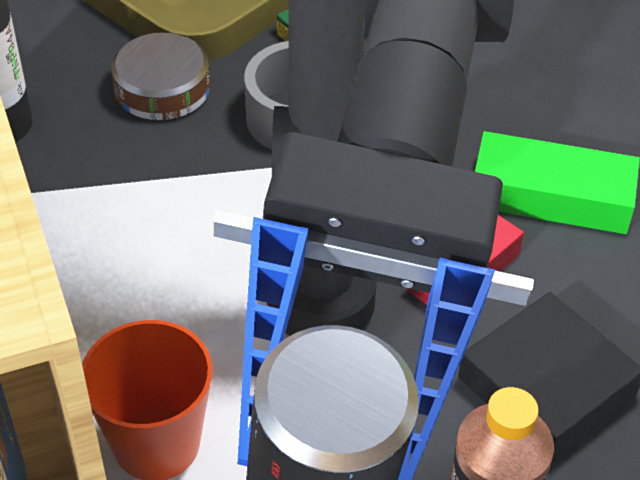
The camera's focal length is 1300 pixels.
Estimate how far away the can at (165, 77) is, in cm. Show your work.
Real size ~ 8.4 cm
Opposite edges: (112, 77), (209, 77)
Apparent size = 209 - 112 = 97 px
Distance = focal length * real size / apparent size = 1300 * 8.4 / 97 = 112.6 cm
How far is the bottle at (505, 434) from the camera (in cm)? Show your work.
Real size ~ 5.7 cm
Opposite edges: (458, 434), (550, 434)
Apparent size = 550 - 458 = 92 px
Distance = focal length * real size / apparent size = 1300 * 5.7 / 92 = 80.5 cm
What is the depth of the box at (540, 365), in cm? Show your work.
Real size ~ 9.8 cm
Opposite edges: (498, 328), (603, 419)
Apparent size = sqrt((603 - 498)**2 + (419 - 328)**2) = 139 px
Distance = focal length * real size / apparent size = 1300 * 9.8 / 139 = 91.7 cm
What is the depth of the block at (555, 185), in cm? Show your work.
Real size ~ 6.5 cm
Opposite edges: (549, 220), (562, 145)
Apparent size = sqrt((562 - 549)**2 + (220 - 145)**2) = 76 px
Distance = focal length * real size / apparent size = 1300 * 6.5 / 76 = 111.2 cm
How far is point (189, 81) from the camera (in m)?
1.117
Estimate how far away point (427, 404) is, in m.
0.488
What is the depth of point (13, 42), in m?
1.057
